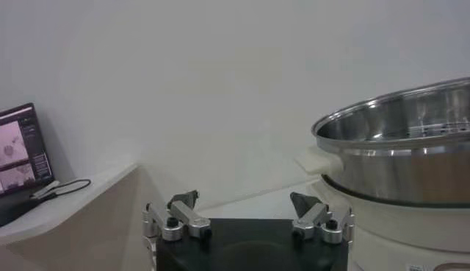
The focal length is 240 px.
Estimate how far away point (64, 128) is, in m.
0.74
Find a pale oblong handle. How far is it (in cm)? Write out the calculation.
Pixel: (319, 162)
Edges: (295, 160), (341, 160)
Apparent size = 341 - 295 = 46 px
Actual size ≈ 6.5 cm
Depth = focal length × actual size / apparent size = 240 × 6.5 / 46 = 33.9 cm
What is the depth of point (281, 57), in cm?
65.6
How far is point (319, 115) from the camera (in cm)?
67.9
